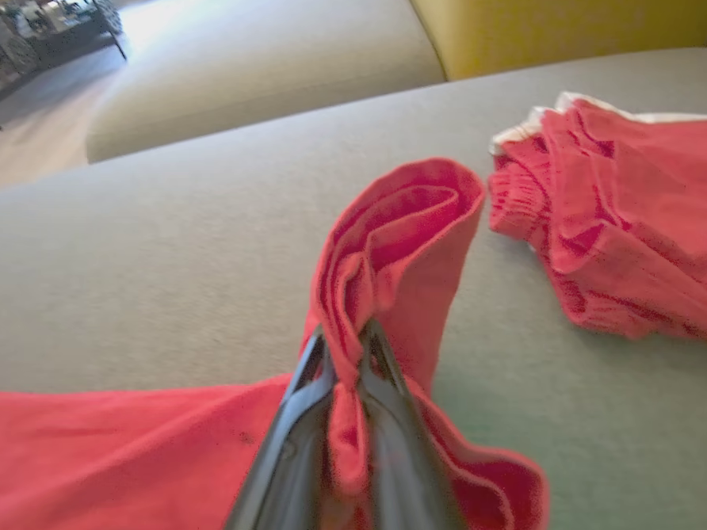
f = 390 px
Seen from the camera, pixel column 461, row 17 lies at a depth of 502 millimeters.
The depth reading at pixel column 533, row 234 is 198 millimeters.
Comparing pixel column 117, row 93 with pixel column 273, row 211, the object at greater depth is pixel column 117, row 93.
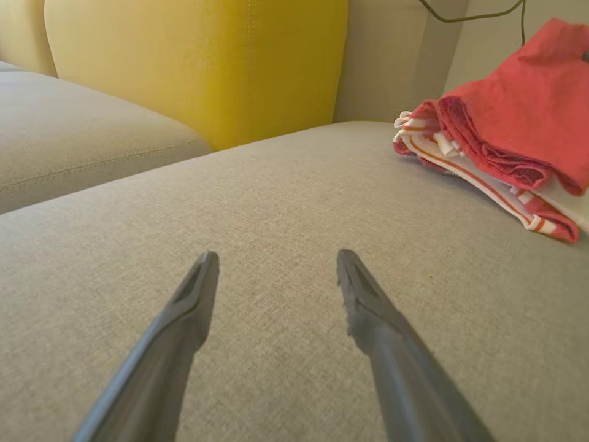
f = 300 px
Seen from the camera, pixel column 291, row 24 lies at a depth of 543 millimeters.
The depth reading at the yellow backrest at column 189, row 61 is 576 millimeters.
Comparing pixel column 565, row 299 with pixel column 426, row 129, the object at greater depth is pixel column 426, row 129.
